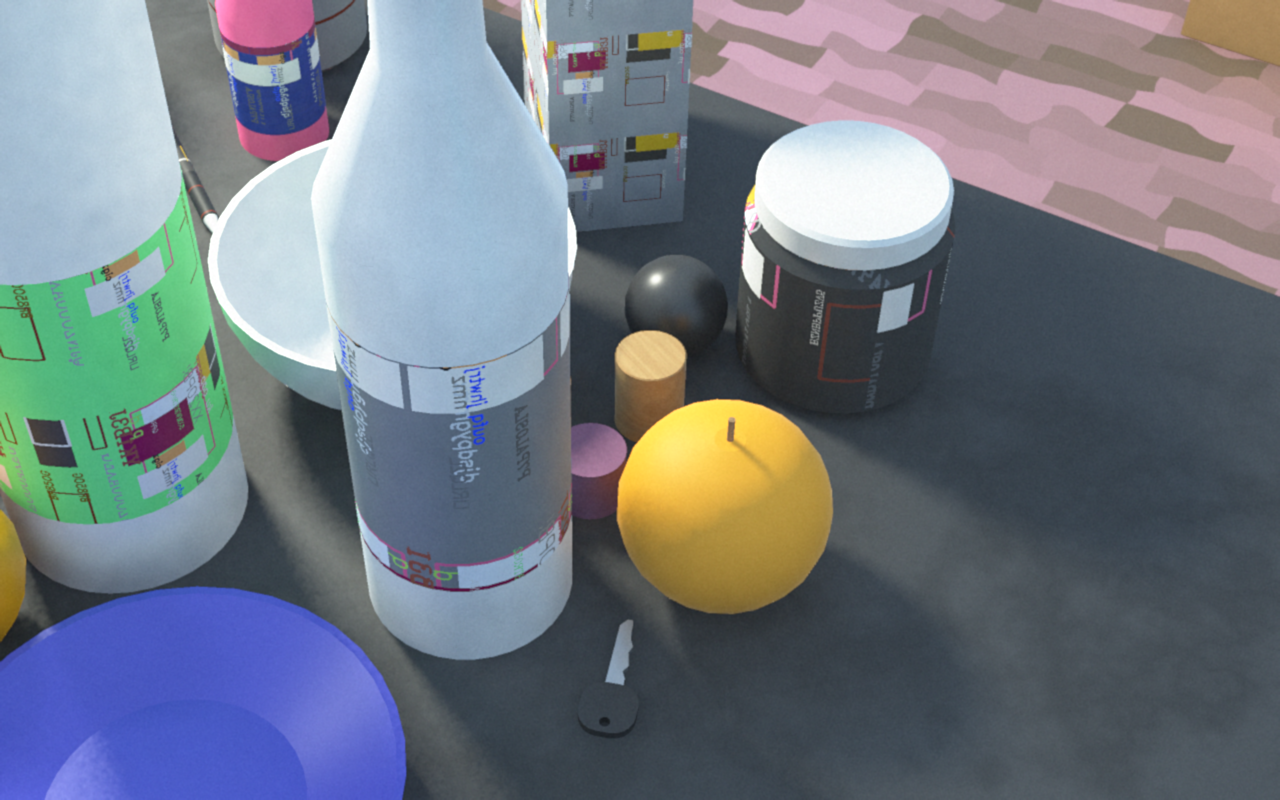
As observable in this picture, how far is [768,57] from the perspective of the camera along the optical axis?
2.331 metres

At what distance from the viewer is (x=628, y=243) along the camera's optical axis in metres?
0.798

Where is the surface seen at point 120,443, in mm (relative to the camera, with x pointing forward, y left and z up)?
(605, 176, -15)

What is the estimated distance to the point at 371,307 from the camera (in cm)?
52.2

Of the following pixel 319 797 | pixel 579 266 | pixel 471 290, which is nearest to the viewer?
pixel 471 290

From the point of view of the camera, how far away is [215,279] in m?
0.691

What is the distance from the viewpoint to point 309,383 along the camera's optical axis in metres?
0.671

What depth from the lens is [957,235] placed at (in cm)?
80.6

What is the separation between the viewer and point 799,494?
619 millimetres

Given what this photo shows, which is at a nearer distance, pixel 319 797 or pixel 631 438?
pixel 319 797

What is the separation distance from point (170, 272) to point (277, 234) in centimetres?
16.9

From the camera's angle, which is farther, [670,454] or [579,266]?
[579,266]

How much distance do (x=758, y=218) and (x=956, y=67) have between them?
5.616 ft

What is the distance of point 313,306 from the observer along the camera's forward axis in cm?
75.4

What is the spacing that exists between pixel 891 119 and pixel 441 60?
5.981 feet

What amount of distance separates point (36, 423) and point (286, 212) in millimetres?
186

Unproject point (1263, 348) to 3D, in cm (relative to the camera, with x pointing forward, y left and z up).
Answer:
(76.0, -26.5, 2.2)
